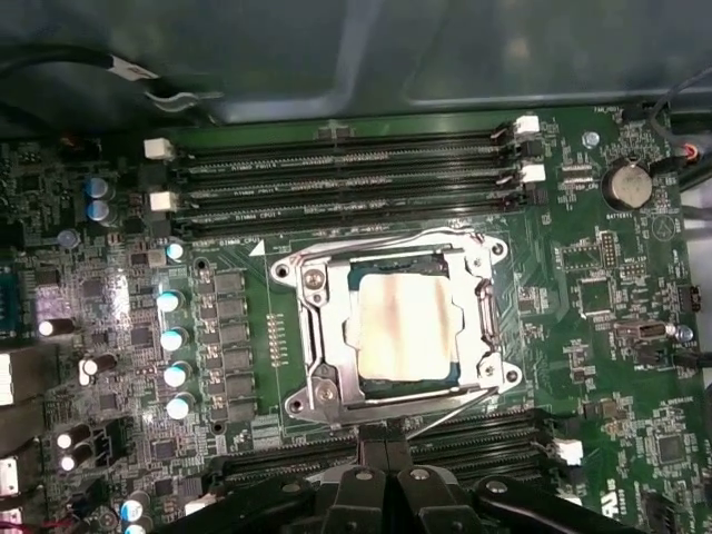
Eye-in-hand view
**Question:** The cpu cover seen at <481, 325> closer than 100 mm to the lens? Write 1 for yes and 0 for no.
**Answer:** 0

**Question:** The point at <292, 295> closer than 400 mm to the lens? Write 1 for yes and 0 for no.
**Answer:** 1

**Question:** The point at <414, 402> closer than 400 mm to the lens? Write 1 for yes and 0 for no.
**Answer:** 1

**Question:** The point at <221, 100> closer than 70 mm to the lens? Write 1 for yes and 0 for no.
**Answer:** 0

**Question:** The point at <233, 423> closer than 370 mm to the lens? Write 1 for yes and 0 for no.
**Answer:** 1

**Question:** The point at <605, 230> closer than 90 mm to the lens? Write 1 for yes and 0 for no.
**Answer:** 0

